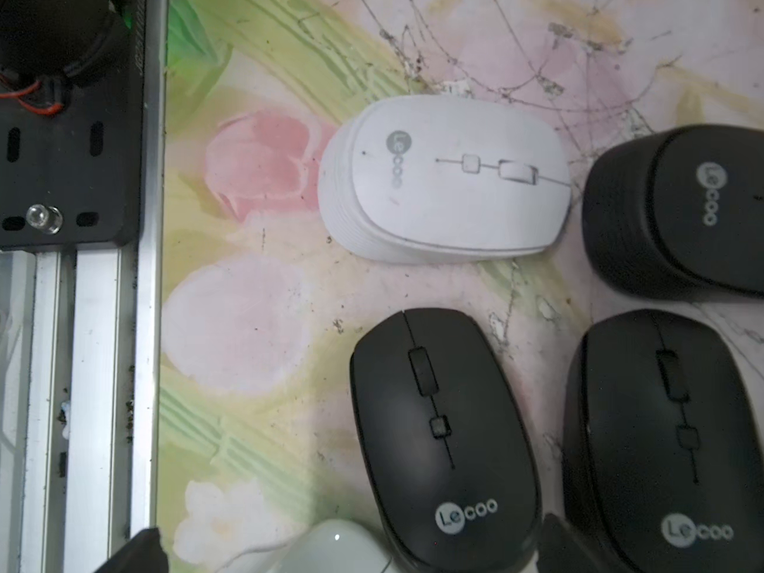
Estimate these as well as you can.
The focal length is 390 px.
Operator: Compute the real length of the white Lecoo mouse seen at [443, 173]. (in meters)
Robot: About 0.097 meters.
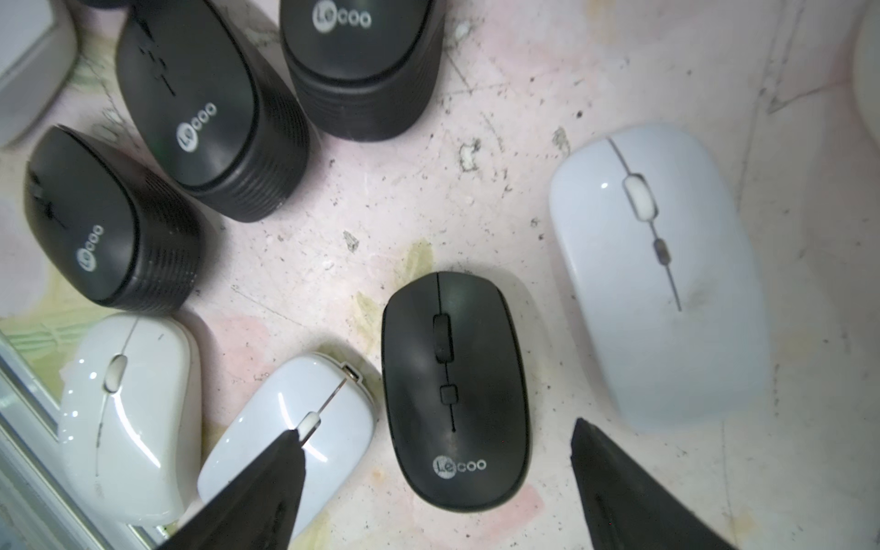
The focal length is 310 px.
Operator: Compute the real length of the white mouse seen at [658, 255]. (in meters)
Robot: About 0.102 meters.
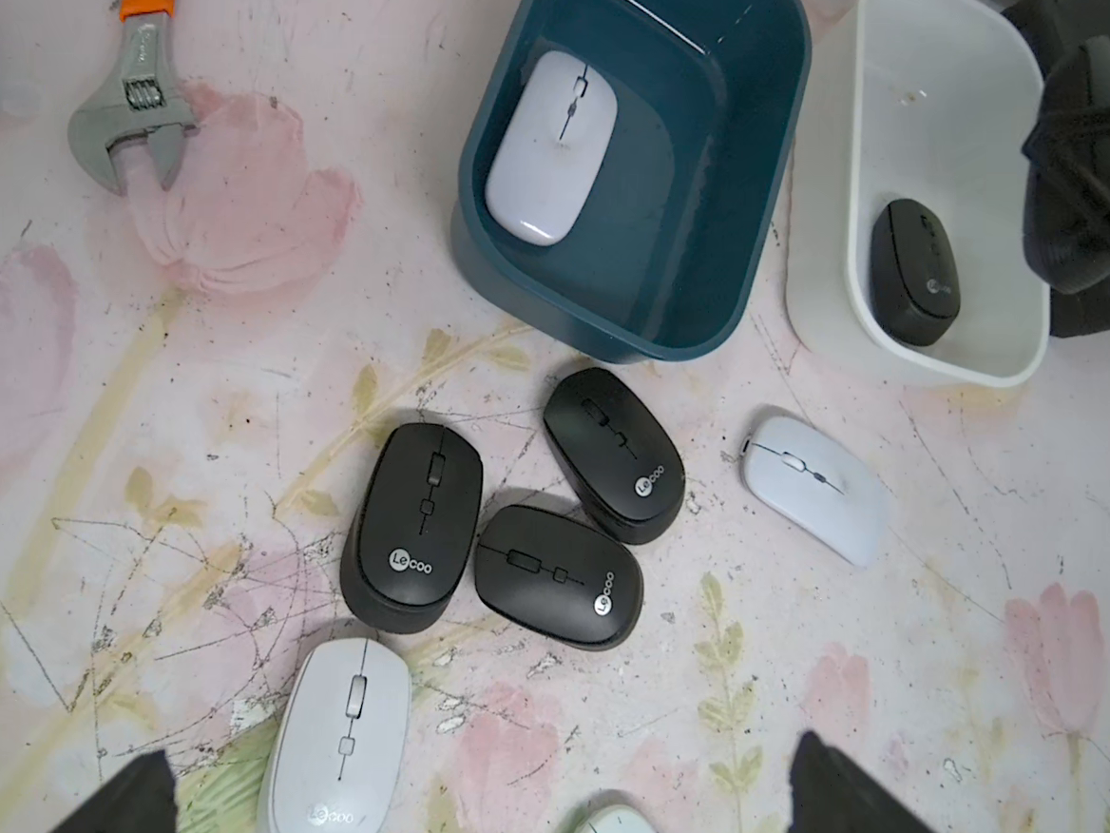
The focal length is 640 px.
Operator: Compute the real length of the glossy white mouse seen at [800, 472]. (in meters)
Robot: About 0.104 meters.
